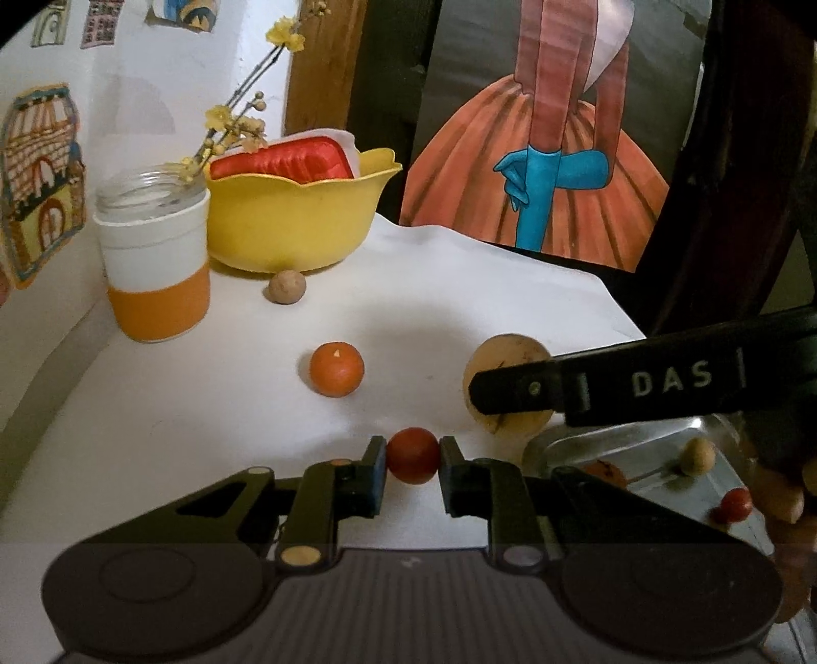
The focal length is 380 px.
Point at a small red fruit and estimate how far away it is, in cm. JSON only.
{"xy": [412, 455], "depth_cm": 13.7}
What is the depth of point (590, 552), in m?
0.054
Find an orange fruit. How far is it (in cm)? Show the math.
Location: (336, 369)
Edges: (336, 341), (336, 398)
Size in the image = 398 - 341 = 57 px
Physical size ≈ 3.2 cm
Depth = focal length × physical size / size in the image = 380 × 3.2 / 57 = 21.3 cm
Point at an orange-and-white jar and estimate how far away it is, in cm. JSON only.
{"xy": [156, 271], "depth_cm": 19.0}
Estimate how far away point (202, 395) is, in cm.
19.6
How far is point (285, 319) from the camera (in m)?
0.269
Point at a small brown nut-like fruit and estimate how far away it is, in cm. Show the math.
Location: (287, 287)
Edges: (278, 304), (294, 270)
Size in the image = √((294 - 278)² + (304 - 270)²) = 38 px
Physical size ≈ 2.9 cm
Depth = focal length × physical size / size in the image = 380 × 2.9 / 38 = 29.0 cm
